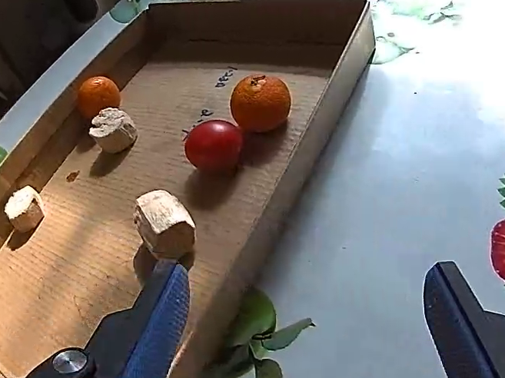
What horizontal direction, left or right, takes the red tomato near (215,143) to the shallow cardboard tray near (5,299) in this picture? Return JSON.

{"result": "left"}

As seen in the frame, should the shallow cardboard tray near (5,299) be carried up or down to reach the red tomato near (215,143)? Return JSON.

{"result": "up"}

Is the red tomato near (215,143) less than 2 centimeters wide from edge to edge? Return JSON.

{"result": false}

